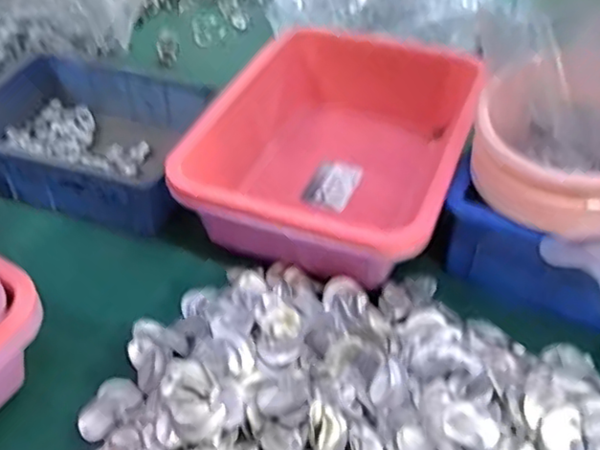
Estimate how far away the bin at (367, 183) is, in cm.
61.9
